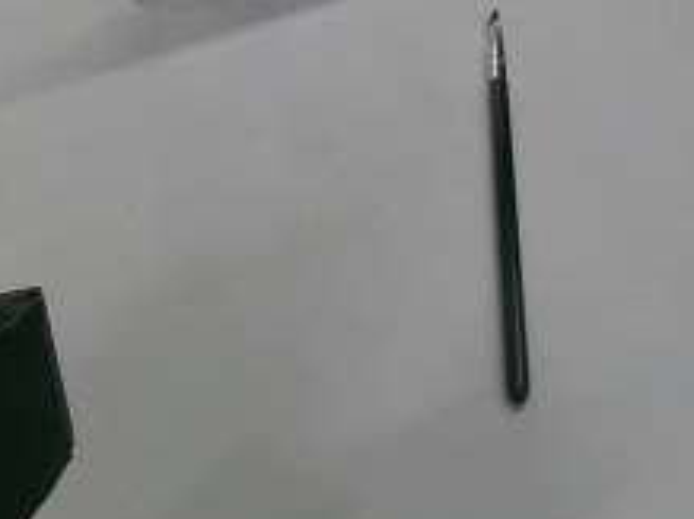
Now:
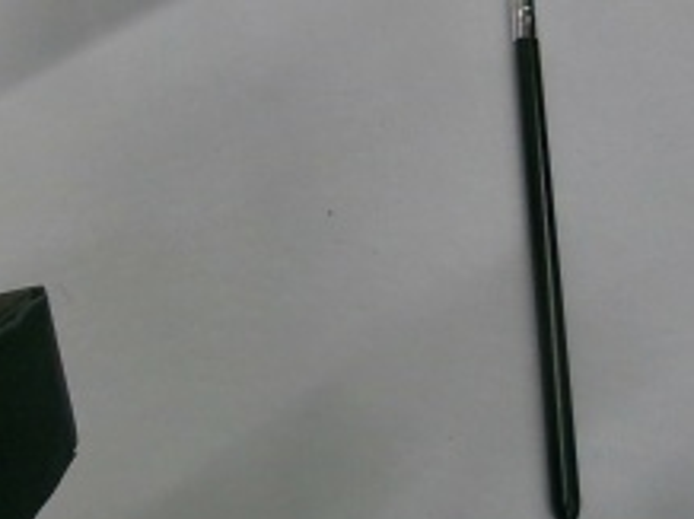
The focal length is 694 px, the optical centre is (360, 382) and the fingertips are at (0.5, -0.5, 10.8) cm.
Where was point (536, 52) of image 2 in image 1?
[505, 91]
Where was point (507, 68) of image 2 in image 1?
[483, 101]
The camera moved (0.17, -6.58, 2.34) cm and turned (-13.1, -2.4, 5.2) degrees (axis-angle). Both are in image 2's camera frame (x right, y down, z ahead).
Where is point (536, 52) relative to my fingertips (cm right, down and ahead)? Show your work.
In image 1: (505, 91)
Lens distortion: small
Corrected for the turn = (505, 91) rotated by (13.1, 2.4, -5.2) degrees = (519, -140)
Parallax in y = -140 - 52 = -192 px
Pixels from centre = -140 - 382 = -522 px
Depth = (focal length × move down - pixels from centre × move ahead) / parallax = (694 × (-6.58) - (-522) × 2.34) / (-192) = (-4566.52 - (-1221.48)) / (-192) = -3345.04 / (-192) = 17.4 cm
Right of the camera = (x - centre x) × depth / focal length = (536 - 360) × 17.4 / 694 = 4.4 cm
Down from the camera = (y - centre y) × depth / focal length = (52 - 382) × 17.4 / 694 = -8.3 cm
Offset = (right, down, depth) - fingertips = (4.4, -8.3, 17.4) - (0.5, -0.5, 10.8) = (3.9, -7.8, 6.6) cm
If I closed now, would that point be between the fingertips? no
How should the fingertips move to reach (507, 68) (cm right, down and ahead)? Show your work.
In image 1: (483, 101)
Lens distortion: small
Corrected for the turn = (483, 101) rotated by (13.1, 2.4, -5.2) degrees = (494, -123)
Parallax in y = -123 - 68 = -191 px
Pixels from centre = -123 - 382 = -505 px
Depth = (focal length × move down - pixels from centre × move ahead) / parallax = (694 × (-6.58) - (-505) × 2.34) / (-191) = (-4566.52 - (-1181.7)) / (-191) = -3384.82 / (-191) = 17.7 cm
Right of the camera = (x - centre x) × depth / focal length = (507 - 360) × 17.7 / 694 = 3.7 cm
Down from the camera = (y - centre y) × depth / focal length = (68 - 382) × 17.7 / 694 = -8.0 cm
Offset = (right, down, depth) - fingertips = (3.7, -8.0, 17.7) - (0.5, -0.5, 10.8) = (3.2, -7.5, 6.9) cm
If I closed now, would that point be between the fingertips? no
